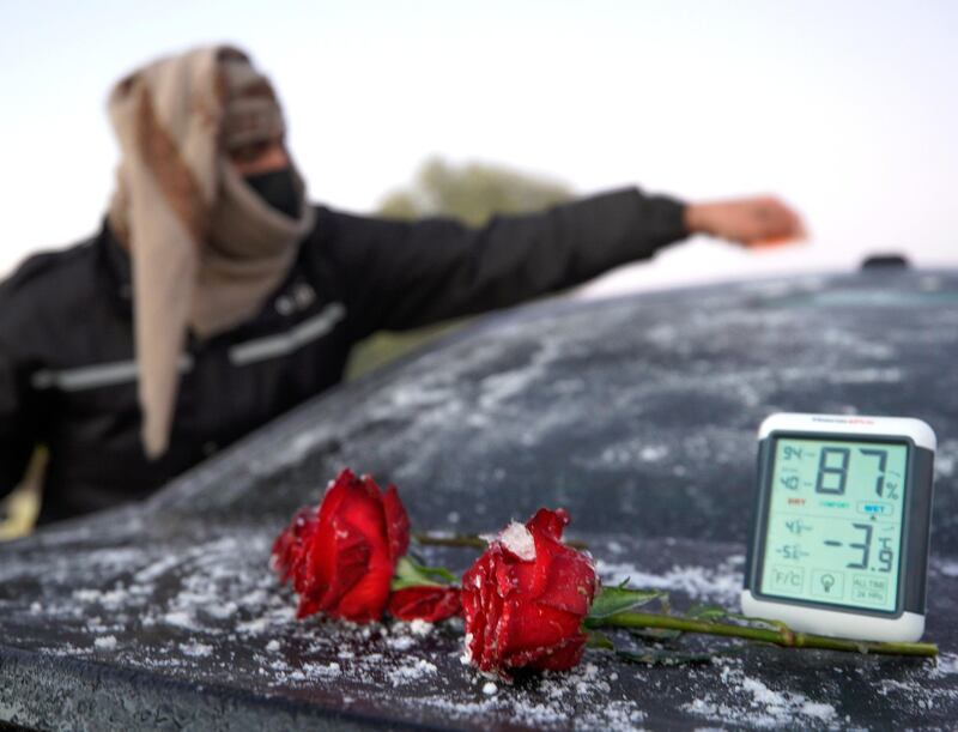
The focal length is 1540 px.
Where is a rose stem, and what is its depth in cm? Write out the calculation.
Position in the image: (756, 634)
Endpoints: (586, 619), (935, 653)
Apparent span = sqrt((935 - 586)^2 + (653 - 619)^2) = 351 px
Physical span: about 16.4 cm
Distance = focal length * physical span / apparent span = 1540 * 16.4 / 351 = 72.0 cm
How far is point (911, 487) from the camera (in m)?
0.739
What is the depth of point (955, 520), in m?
0.837
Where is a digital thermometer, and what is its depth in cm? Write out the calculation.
Position in the image: (842, 526)
Endpoints: (837, 636), (847, 416)
Apparent span = sqrt((847 - 837)^2 + (636 - 416)^2) = 220 px
Physical span: about 10.8 cm
Distance = focal length * physical span / apparent span = 1540 * 10.8 / 220 = 75.6 cm
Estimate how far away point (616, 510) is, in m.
0.894
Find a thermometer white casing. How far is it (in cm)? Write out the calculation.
Position in the image: (909, 543)
Endpoints: (842, 636), (856, 416)
Apparent span = sqrt((856 - 842)^2 + (636 - 416)^2) = 220 px
Physical span: about 10.6 cm
Distance = focal length * physical span / apparent span = 1540 * 10.6 / 220 = 74.2 cm
